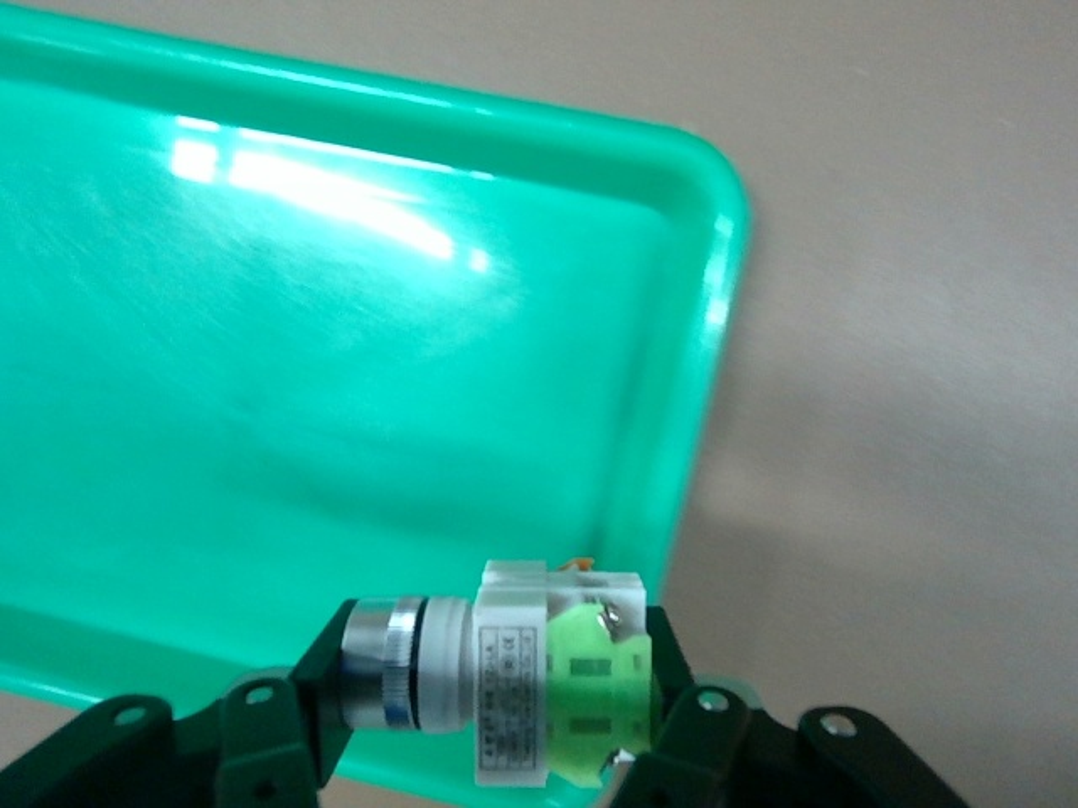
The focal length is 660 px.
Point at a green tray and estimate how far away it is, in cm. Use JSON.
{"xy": [349, 332], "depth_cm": 24.3}
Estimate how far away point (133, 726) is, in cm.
10.1
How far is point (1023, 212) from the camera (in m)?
0.217
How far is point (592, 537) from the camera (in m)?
0.248
